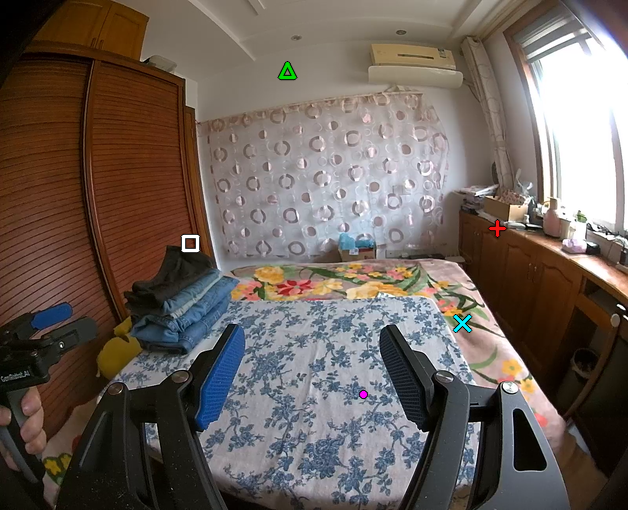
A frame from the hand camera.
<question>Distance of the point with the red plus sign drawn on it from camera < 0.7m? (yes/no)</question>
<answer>no</answer>
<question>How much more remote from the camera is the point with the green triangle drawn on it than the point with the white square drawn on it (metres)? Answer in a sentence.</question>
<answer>The point with the green triangle drawn on it is more remote from the camera than the point with the white square drawn on it by 0.39m.</answer>
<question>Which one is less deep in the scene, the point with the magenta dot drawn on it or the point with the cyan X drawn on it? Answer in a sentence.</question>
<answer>Of the point with the magenta dot drawn on it and the point with the cyan X drawn on it, nearest the camera position is the point with the magenta dot drawn on it.</answer>
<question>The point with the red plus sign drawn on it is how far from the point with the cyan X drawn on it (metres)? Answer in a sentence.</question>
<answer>The Euclidean distance from the point with the cyan X drawn on it to the point with the red plus sign drawn on it measures 0.98m.</answer>
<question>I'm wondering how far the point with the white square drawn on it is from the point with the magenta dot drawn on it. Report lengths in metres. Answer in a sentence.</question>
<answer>The distance from the point with the magenta dot drawn on it to the point with the white square drawn on it is 1.21m.</answer>
